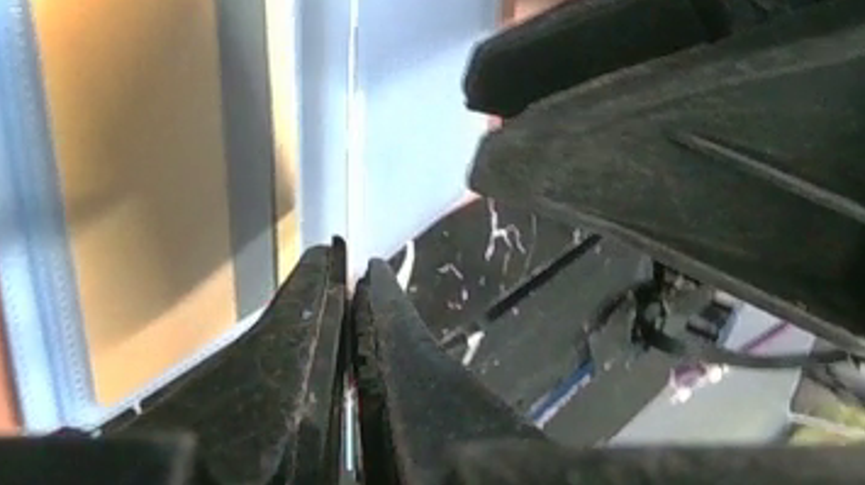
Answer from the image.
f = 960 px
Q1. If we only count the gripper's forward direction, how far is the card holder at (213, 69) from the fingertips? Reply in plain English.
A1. That'd be 41 millimeters.

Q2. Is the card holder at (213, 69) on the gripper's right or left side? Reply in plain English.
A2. Left.

